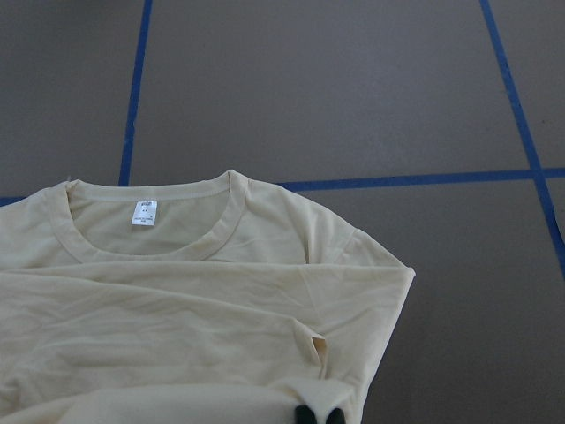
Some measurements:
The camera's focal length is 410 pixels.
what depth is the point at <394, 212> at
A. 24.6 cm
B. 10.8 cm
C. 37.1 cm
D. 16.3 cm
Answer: C.
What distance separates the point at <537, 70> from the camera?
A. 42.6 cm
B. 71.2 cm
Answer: A.
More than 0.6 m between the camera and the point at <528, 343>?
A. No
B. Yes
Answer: A.
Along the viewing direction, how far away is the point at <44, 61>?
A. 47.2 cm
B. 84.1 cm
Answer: A.
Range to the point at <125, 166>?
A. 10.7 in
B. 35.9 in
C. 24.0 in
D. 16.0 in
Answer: D.
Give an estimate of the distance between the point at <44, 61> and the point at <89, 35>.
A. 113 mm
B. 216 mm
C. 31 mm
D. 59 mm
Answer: D.
